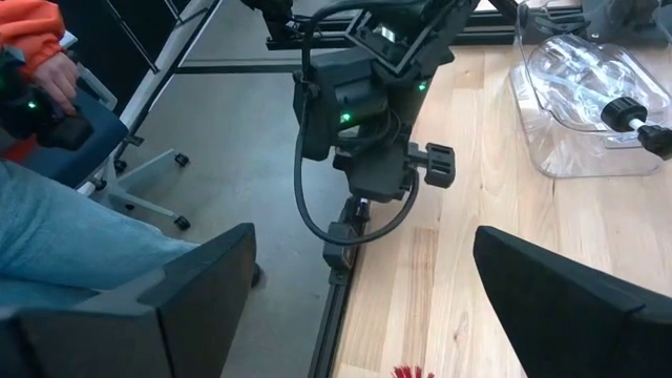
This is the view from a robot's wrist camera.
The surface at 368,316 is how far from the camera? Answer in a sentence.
Measured from the camera, the surface at 368,316 is 399 mm away.
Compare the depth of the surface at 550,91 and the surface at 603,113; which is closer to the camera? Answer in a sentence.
The nearer to the camera, of the surface at 550,91 and the surface at 603,113, is the surface at 603,113.
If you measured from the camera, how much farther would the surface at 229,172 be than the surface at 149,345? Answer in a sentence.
The distance from the camera to the surface at 229,172 minus the distance to the surface at 149,345 comes out to 1552 mm.
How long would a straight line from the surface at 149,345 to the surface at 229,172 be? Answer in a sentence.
In the real scene, the surface at 149,345 and the surface at 229,172 are separated by 1625 mm, point to point.
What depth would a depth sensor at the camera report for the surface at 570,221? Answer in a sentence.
Relative to the camera, the surface at 570,221 sits at a depth of 415 mm.
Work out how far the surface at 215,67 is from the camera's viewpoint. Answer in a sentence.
The surface at 215,67 is at a depth of 2163 mm.
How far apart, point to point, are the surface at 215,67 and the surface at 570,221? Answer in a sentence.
The straight-line distance between the surface at 215,67 and the surface at 570,221 is 2200 mm.
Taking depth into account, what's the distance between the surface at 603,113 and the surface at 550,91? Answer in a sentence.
As the crow flies, the surface at 603,113 to the surface at 550,91 is 75 mm.
